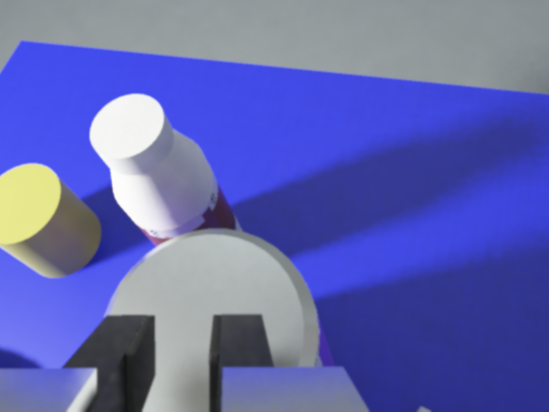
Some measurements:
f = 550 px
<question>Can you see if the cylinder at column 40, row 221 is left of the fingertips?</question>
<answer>yes</answer>
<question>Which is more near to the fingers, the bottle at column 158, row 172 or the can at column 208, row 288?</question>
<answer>the can</answer>
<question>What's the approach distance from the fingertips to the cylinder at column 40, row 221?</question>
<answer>5.4 inches</answer>
